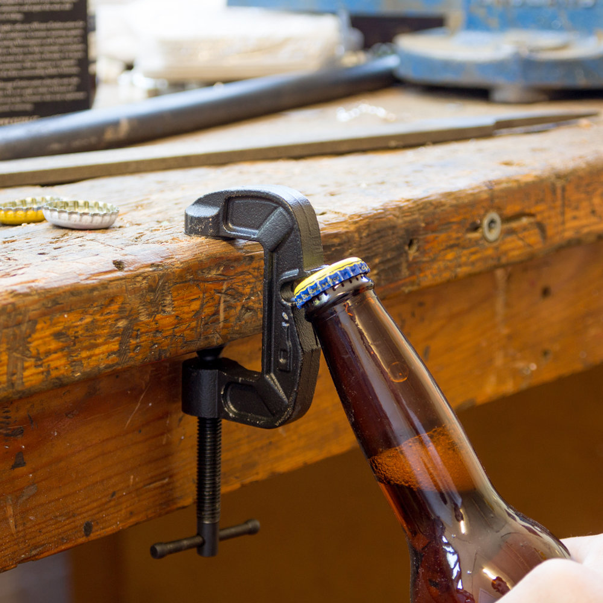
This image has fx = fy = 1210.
What's the depth of the blue and yellow bottle cap in this frame?
1: 97 cm 2: 46 cm
2
Measure how far the black cast iron clamp at (280, 342) and the blue and yellow bottle cap at (328, 278) are from each other.
1: 6 cm 2: 12 cm
1
I want to know how far the beer bottle neck at (393, 400) is from the spot at pixel (310, 251).
1: 3 cm 2: 15 cm 3: 32 cm 4: 7 cm
4
Say the depth of the black cast iron clamp.
1: 51 cm 2: 77 cm
1
Estimate depth: the spot at pixel (345, 247).
1: 59 cm 2: 272 cm 3: 127 cm
1
The beer bottle neck is how far from the camera?
1: 163 cm 2: 87 cm 3: 47 cm 4: 25 cm
3
the depth at the spot at pixel (137, 375)?
1: 37 cm 2: 56 cm
2
